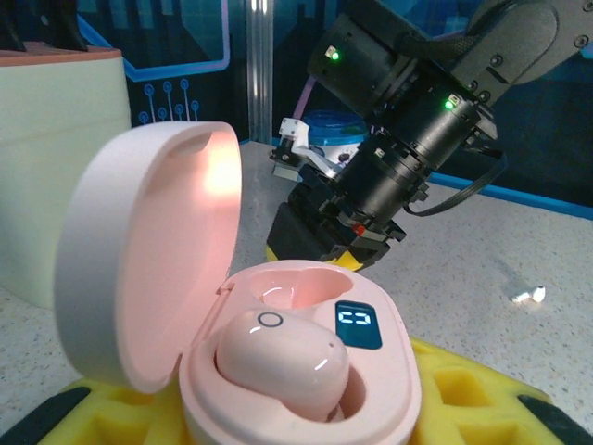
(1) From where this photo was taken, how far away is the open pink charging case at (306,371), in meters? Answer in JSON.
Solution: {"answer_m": 0.051}
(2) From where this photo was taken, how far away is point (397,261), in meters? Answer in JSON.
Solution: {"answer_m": 0.397}
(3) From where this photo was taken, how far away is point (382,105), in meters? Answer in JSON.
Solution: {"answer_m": 0.258}
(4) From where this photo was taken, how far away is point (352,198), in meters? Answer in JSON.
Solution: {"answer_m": 0.270}
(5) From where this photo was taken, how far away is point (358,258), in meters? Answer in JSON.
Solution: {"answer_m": 0.312}
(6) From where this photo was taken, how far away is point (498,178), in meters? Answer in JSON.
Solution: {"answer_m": 0.611}
